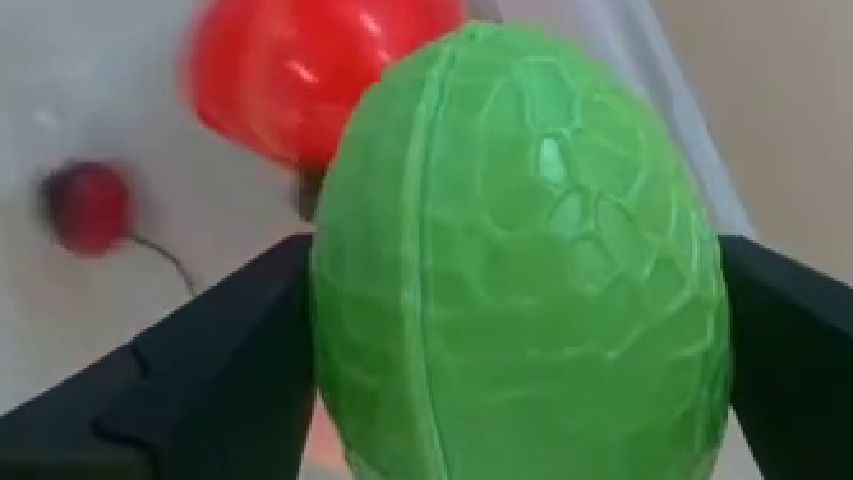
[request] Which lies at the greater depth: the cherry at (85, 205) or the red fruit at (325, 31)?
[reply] the cherry
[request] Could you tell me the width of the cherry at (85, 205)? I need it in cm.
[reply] approx. 2.2 cm
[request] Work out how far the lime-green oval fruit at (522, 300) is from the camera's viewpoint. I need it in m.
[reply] approx. 0.077 m
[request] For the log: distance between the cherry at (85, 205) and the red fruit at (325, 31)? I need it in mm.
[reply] approx. 90 mm
